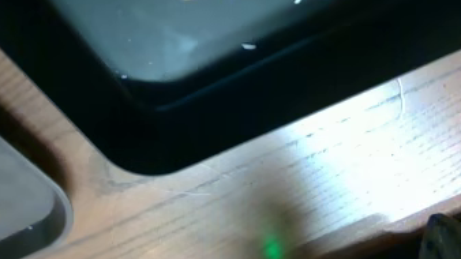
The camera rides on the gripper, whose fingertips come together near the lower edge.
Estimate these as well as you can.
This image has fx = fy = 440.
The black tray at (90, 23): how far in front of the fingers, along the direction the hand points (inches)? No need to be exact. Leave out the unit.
5
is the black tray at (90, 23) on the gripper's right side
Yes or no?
no
